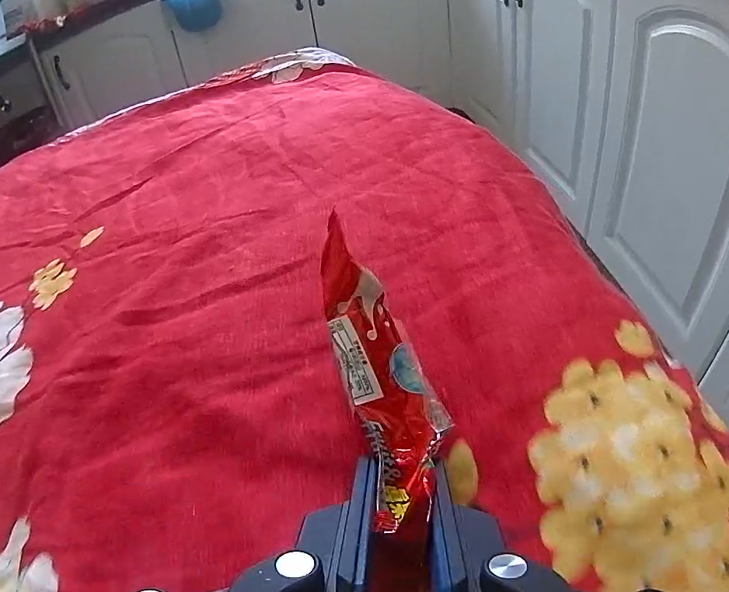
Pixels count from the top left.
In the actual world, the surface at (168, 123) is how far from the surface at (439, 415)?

36.5 centimetres

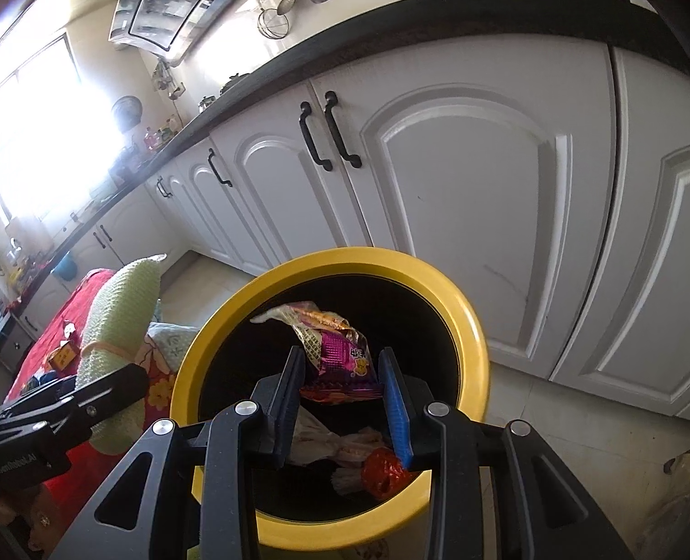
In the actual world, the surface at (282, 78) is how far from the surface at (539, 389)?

80.6 centimetres

